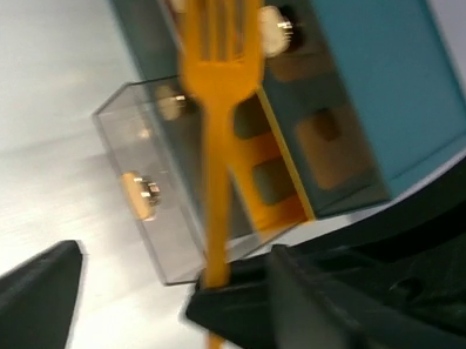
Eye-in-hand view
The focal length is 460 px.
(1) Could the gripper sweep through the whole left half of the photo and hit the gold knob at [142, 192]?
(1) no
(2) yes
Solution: 2
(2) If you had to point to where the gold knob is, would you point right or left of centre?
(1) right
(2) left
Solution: 2
